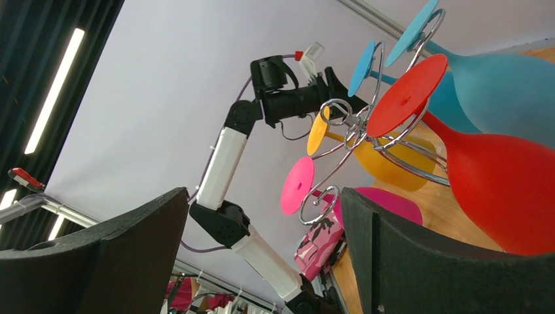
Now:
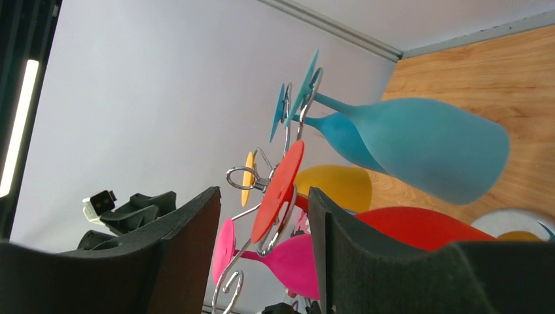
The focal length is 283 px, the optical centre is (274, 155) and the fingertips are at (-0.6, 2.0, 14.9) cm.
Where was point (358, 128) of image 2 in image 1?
[456, 78]
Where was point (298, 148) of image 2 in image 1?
[438, 59]
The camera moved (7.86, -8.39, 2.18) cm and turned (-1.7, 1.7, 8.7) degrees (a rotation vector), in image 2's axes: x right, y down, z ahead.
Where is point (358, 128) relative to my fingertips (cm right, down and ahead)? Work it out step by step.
Same point in image 1: (456, 78)
Lens distortion: small
Corrected for the turn = (456, 78) rotated by (1.7, -1.7, -8.7) degrees = (432, 44)
Shift in y = 44 - 128 = -84 px
Pixels from centre = 44 - 155 = -111 px
Depth = (focal length * move down - pixels from centre * move ahead) / shift = (283 * (-8.39) - (-111) * 2.18) / (-84) = (-2374.37 - (-241.98)) / (-84) = -2132.39 / (-84) = 25.4 cm
Right of the camera = (x - centre x) * depth / focal length = (358 - 274) * 25.4 / 283 = 7.5 cm
Down from the camera = (y - centre y) * depth / focal length = (128 - 155) * 25.4 / 283 = -2.4 cm
From the fingertips = (right, down, depth) - fingertips = (7.5, -2.4, 25.4) - (-0.6, 2.0, 14.9) = (8.1, -4.4, 10.5) cm
Between the fingers? no
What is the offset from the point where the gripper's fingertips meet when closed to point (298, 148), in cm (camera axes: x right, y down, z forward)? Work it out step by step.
Same point in image 1: (438, 59)
Lens distortion: small
Corrected for the turn = (438, 59) rotated by (1.7, -1.7, -8.7) degrees = (412, 28)
Shift in y = 28 - 148 = -120 px
Pixels from centre = 28 - 155 = -127 px
Depth = (focal length * move down - pixels from centre * move ahead) / shift = (283 * (-8.39) - (-127) * 2.18) / (-120) = (-2374.37 - (-276.86)) / (-120) = -2097.51 / (-120) = 17.5 cm
Right of the camera = (x - centre x) * depth / focal length = (298 - 274) * 17.5 / 283 = 1.5 cm
Down from the camera = (y - centre y) * depth / focal length = (148 - 155) * 17.5 / 283 = -0.4 cm
From the fingertips = (right, down, depth) - fingertips = (1.5, -0.4, 17.5) - (-0.6, 2.0, 14.9) = (2.1, -2.4, 2.6) cm
Between the fingers? no
